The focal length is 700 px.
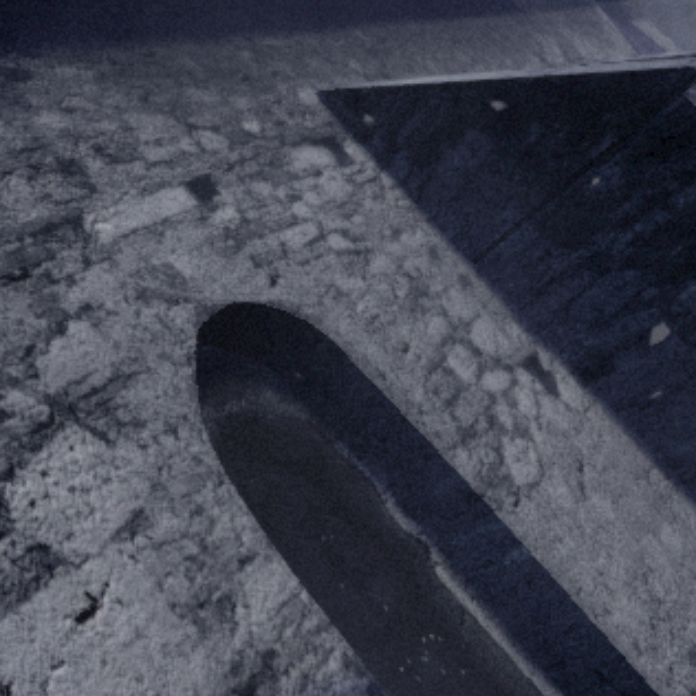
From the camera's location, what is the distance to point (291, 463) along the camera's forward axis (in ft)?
8.98

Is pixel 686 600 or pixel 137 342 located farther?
pixel 686 600

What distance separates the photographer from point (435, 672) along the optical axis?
2.64 m

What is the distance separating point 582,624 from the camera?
2835 millimetres

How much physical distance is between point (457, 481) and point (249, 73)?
89.7 inches

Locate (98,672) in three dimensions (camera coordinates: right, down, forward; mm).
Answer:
(-573, 742, 1557)

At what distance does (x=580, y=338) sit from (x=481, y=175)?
0.96 meters

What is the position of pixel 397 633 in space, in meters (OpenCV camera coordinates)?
(0.15, 1.01, 2.63)

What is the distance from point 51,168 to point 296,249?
3.49 feet

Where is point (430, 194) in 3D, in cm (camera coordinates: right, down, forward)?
(41, -81, 385)

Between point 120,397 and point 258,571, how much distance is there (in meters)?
0.63

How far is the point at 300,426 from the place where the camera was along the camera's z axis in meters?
2.88

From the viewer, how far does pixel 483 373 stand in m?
3.33

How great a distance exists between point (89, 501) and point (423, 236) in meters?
2.43

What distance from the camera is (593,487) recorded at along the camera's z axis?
11.0ft

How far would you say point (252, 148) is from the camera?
10.5 ft

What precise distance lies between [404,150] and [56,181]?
204cm

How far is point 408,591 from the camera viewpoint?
2768 mm

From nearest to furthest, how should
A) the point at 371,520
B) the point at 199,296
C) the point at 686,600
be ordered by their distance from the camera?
the point at 199,296 → the point at 371,520 → the point at 686,600

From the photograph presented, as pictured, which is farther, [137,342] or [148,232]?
[148,232]

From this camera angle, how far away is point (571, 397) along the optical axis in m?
3.70

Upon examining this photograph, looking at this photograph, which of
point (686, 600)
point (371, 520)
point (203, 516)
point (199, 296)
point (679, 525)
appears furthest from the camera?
point (679, 525)

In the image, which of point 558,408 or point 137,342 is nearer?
point 137,342
